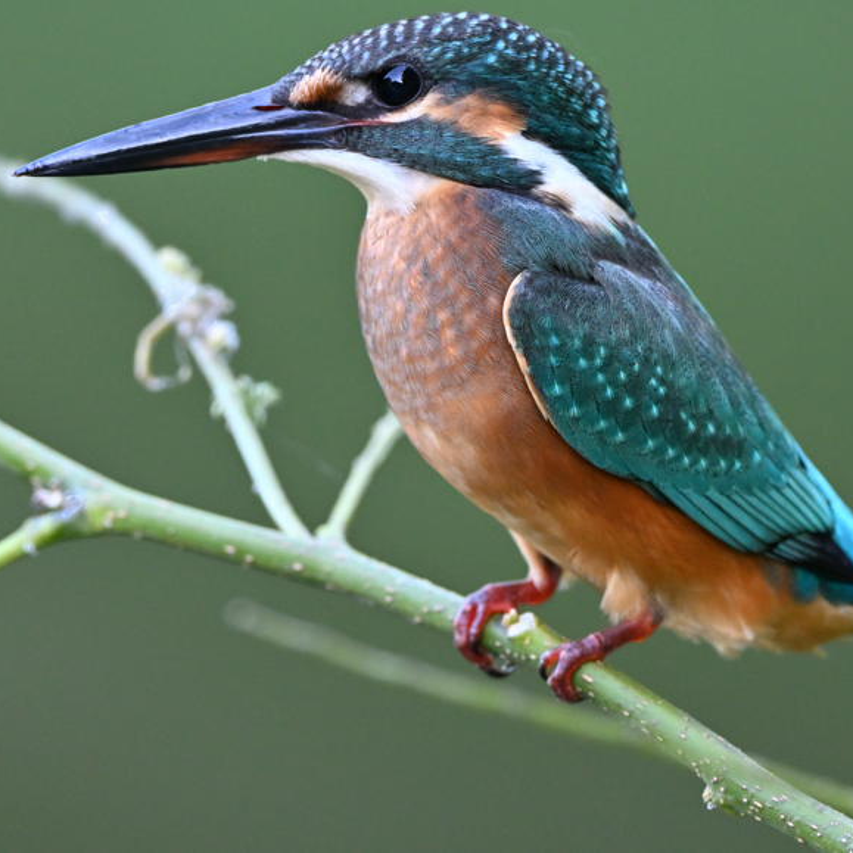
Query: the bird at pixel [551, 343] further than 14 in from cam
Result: No.
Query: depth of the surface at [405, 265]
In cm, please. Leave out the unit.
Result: 27.8
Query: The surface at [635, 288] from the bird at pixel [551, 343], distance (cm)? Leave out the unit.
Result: 1.6
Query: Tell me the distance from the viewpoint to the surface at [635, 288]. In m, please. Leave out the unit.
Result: 0.277
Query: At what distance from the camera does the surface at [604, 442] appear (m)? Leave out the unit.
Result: 0.276
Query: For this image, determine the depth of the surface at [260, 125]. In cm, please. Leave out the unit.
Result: 26.9
